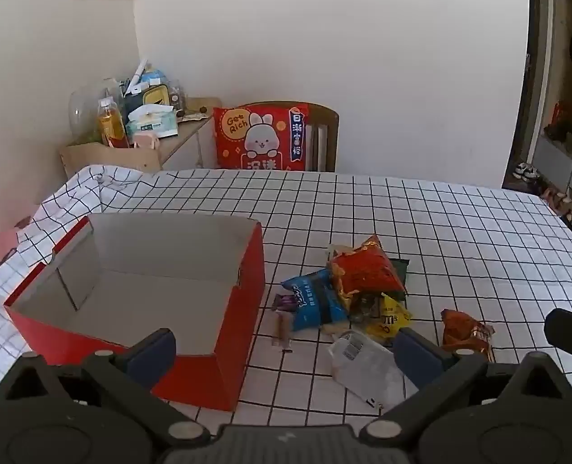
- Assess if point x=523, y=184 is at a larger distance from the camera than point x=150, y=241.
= Yes
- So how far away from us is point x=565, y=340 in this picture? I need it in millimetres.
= 117
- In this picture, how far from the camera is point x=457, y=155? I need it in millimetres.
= 1298
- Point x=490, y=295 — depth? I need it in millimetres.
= 433
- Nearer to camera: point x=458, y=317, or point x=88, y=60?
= point x=458, y=317
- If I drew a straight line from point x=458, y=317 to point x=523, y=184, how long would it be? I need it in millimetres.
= 2731
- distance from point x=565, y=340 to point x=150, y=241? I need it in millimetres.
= 483
